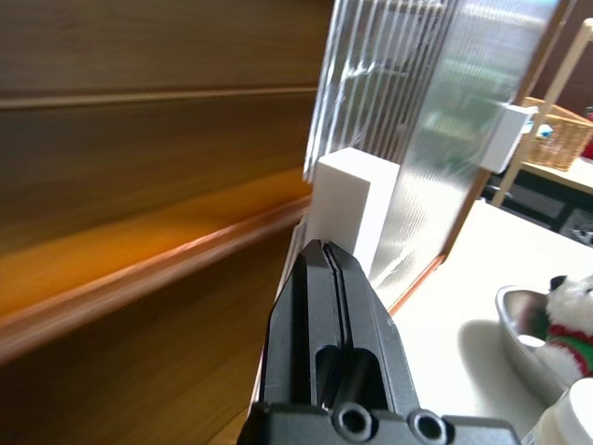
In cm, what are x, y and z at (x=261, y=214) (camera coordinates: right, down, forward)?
(-1.9, -0.4, 20.4)

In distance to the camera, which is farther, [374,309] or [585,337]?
[585,337]

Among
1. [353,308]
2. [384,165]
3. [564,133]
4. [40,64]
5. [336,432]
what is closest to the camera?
[336,432]

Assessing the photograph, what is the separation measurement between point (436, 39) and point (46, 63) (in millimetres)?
151

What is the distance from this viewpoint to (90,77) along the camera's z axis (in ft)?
0.537

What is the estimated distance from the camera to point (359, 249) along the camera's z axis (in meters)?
0.108

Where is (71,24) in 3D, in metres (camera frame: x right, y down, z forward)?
(-0.094, -0.083, 0.152)

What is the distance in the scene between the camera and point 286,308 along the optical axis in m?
0.077

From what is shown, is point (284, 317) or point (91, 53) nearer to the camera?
point (284, 317)

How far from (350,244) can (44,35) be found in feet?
0.486

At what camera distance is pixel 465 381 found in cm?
32.4

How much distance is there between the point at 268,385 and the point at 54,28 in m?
0.166

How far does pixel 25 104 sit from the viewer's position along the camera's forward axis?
151 millimetres

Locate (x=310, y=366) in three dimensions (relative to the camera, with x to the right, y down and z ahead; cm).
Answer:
(0.2, 2.5, 6.4)

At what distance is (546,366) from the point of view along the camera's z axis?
0.303 m

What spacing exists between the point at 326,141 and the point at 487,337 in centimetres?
35.4

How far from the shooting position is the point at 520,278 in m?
0.485

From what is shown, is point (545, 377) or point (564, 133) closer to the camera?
point (545, 377)

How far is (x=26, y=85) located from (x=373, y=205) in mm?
147

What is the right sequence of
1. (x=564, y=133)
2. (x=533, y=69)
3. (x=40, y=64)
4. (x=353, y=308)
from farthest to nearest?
(x=564, y=133)
(x=533, y=69)
(x=40, y=64)
(x=353, y=308)

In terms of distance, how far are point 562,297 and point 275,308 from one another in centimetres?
34.1

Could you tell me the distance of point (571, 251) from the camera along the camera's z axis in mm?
572

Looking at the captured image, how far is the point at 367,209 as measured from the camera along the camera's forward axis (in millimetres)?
101
